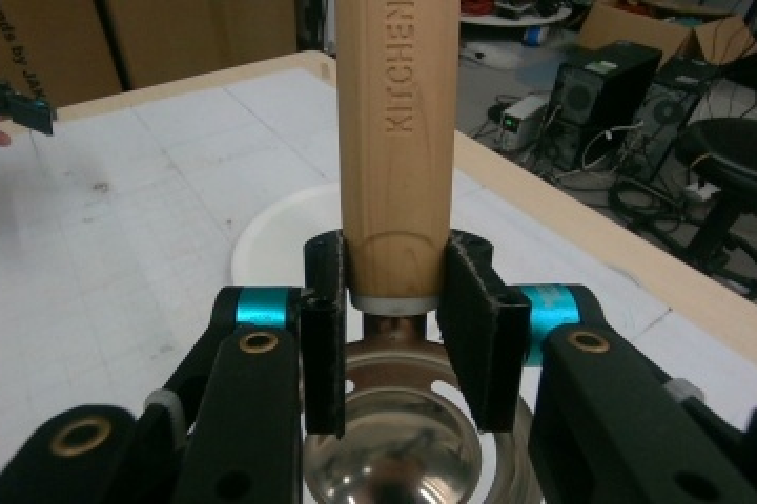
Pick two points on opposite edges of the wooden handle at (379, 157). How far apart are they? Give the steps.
Actual span ≈ 2.3 cm
Opposite edges: (341, 157), (451, 157)
Span in pixels = 451 − 341 = 110 px
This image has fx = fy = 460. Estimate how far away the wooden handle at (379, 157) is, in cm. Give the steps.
Depth = focal length × actual span / span in pixels = 460 × 2.3 / 110 = 9.6 cm
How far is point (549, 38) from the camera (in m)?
2.854
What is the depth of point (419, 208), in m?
0.096
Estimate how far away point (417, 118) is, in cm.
9.2
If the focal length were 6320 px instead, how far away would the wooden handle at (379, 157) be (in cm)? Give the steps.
Depth = focal length × actual span / span in pixels = 6320 × 2.3 / 110 = 132.1 cm
